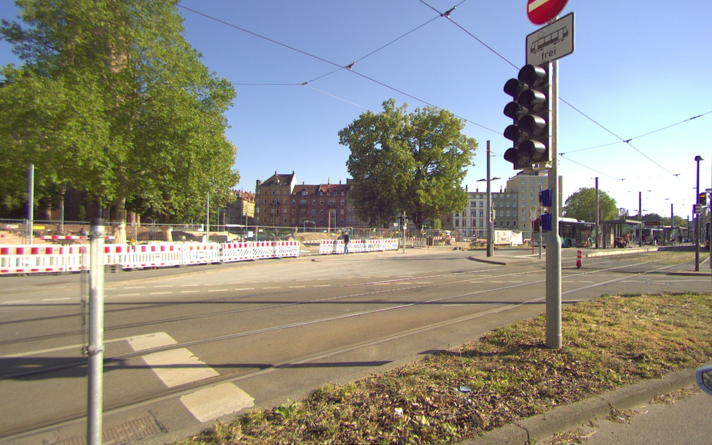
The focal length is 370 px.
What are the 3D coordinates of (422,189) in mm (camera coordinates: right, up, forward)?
(9304, 4960, 52872)

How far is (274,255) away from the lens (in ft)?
75.4

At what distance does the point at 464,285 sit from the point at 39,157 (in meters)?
25.4

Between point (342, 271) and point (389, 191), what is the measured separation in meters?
39.7

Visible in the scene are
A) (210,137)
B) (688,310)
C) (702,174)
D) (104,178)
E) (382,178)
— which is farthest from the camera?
(382,178)

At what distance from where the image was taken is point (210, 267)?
15.2 metres

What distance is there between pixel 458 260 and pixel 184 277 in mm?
12847

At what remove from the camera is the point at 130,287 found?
31.8 ft

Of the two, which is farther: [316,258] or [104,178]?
[104,178]

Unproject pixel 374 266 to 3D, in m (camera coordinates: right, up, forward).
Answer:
(0.68, -1.70, 15.82)

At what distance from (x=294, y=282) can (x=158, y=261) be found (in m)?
9.34

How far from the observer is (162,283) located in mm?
10944

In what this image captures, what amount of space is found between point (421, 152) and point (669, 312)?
51585 millimetres

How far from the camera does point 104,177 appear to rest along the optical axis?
26.3m

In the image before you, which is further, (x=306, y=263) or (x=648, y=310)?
(x=306, y=263)

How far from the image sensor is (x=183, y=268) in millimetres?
14525

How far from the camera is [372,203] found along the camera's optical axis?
5225 cm

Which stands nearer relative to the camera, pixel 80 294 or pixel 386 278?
pixel 80 294

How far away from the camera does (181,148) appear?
85.4 ft

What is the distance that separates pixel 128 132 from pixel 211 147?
6.94 metres

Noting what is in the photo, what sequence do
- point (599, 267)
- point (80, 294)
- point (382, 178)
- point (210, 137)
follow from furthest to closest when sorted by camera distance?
point (382, 178)
point (210, 137)
point (599, 267)
point (80, 294)

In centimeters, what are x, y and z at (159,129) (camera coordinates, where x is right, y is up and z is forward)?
(-1424, 654, 2604)

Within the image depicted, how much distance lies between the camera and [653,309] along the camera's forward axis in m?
6.43
